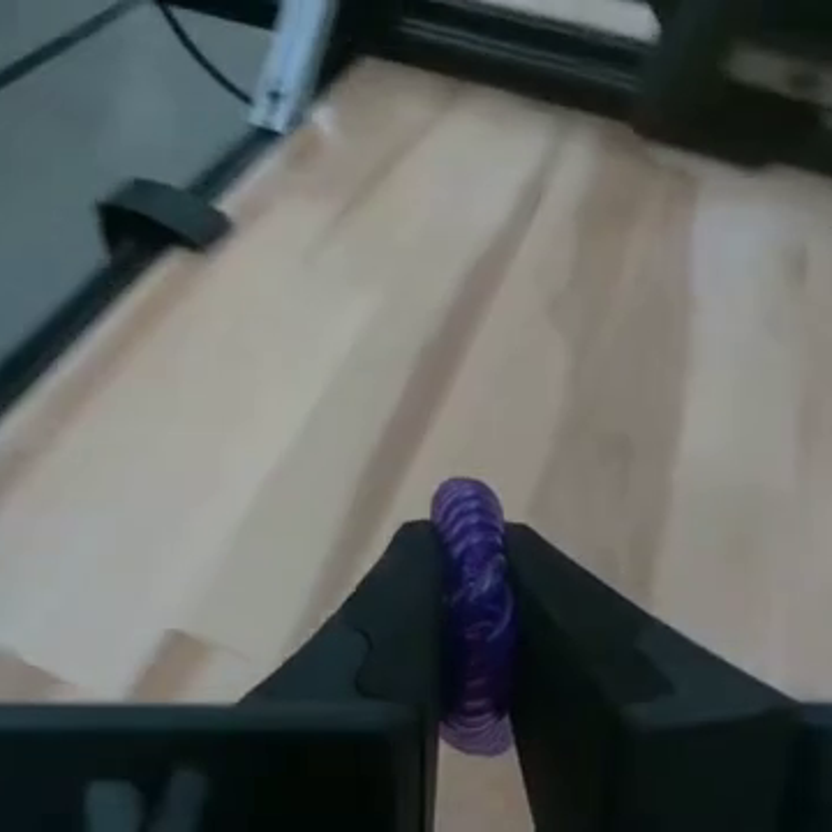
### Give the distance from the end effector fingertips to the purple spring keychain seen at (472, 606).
20 millimeters

